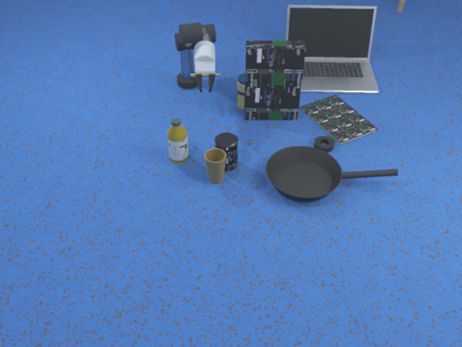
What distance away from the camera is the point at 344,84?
6.694 ft

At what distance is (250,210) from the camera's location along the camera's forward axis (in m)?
1.559

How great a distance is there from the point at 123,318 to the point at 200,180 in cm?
52.6

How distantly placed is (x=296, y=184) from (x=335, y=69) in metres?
0.708

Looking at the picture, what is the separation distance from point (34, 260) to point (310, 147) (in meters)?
0.909

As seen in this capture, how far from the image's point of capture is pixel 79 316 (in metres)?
1.292

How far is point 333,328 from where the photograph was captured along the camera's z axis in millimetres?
1272

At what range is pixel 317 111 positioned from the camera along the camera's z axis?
191.0 centimetres

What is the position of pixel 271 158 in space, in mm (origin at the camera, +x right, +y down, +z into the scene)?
(129, -48, 1669)

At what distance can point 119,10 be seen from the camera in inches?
99.53

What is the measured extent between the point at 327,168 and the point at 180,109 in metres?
0.601

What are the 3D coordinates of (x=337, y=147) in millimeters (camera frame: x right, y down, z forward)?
(366, -90, 1780)

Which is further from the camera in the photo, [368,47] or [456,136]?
[368,47]

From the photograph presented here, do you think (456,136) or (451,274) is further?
(456,136)

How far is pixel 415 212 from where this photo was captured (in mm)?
1557

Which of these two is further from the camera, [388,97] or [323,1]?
[323,1]

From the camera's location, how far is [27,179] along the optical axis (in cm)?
165.1
